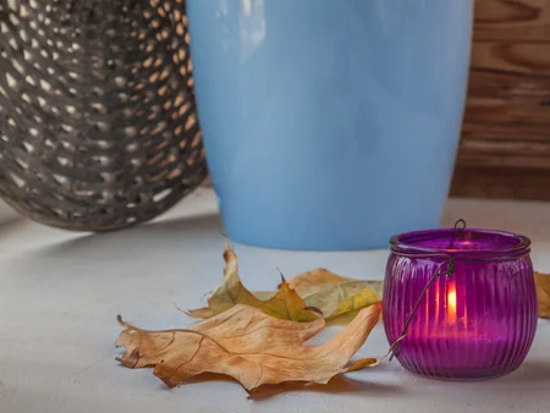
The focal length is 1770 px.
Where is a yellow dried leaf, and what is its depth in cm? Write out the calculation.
Position in the image: (248, 348)
Edges: (124, 351), (366, 339)
Size in pixels = √((366 - 124)² + (351 - 339)²) = 242 px
Real size ≈ 11.7 cm
Distance from the camera = focal length · real size / size in pixels = 1770 · 11.7 / 242 = 85.6 cm
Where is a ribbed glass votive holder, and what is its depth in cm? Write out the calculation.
Position in the image: (460, 302)
Edges: (388, 264), (532, 340)
Size in pixels = √((532 - 388)² + (340 - 264)²) = 163 px
Real size ≈ 7.7 cm
Distance from the camera = focal length · real size / size in pixels = 1770 · 7.7 / 163 = 83.6 cm
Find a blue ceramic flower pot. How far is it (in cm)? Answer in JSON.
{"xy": [331, 103], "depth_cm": 105.9}
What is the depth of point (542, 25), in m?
1.251
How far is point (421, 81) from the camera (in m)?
1.069
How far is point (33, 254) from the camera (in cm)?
108.6
